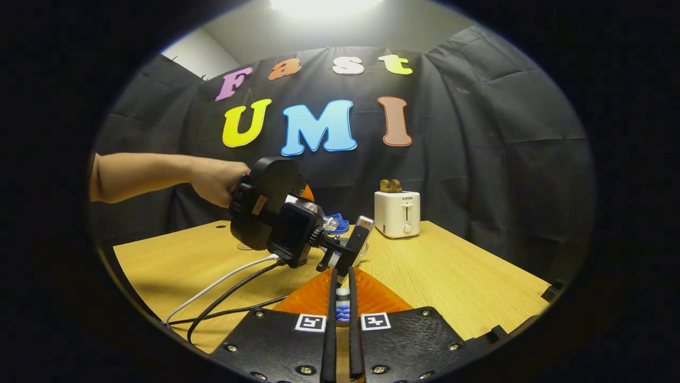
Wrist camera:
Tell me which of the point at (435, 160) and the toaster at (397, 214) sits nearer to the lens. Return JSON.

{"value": "toaster at (397, 214)"}

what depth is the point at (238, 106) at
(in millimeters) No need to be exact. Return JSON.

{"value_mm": 732}

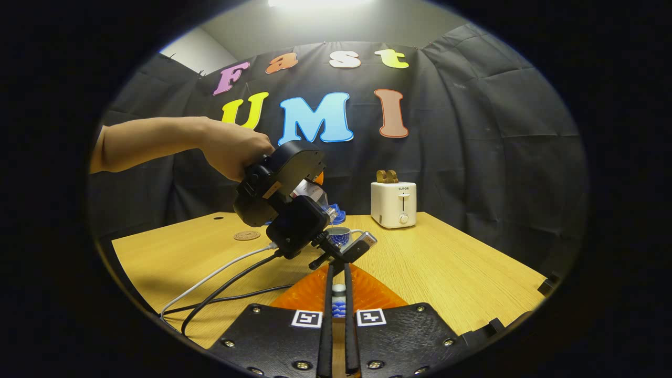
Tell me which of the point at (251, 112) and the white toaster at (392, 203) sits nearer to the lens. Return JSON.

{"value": "white toaster at (392, 203)"}

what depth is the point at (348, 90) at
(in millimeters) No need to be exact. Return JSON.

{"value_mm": 702}

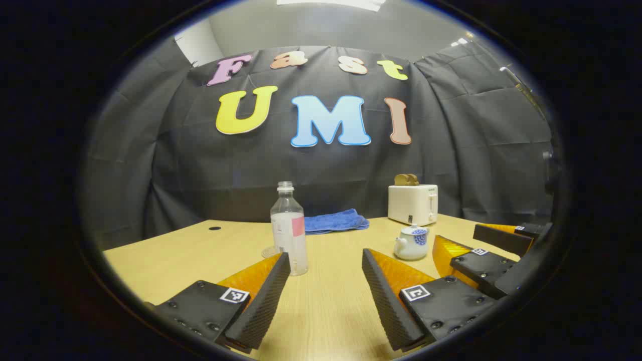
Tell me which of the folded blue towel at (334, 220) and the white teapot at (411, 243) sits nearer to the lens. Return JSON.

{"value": "white teapot"}

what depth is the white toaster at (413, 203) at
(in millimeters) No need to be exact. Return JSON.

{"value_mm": 538}

